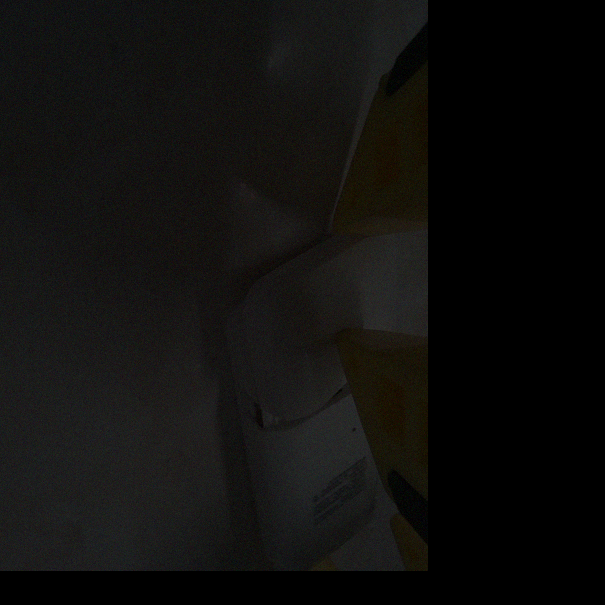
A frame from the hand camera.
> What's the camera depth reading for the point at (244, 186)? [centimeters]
8.2cm
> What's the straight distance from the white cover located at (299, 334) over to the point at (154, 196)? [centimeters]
4.8cm
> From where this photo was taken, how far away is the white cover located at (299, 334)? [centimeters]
8.9cm
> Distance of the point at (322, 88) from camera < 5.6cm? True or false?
false
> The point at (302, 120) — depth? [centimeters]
8.2cm
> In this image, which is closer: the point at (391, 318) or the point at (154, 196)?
the point at (154, 196)
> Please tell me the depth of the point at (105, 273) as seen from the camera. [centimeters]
7.4cm
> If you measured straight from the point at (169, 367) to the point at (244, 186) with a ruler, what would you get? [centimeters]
4.9cm
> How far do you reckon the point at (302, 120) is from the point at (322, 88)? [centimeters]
0.9cm
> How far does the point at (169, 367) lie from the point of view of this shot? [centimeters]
9.2cm
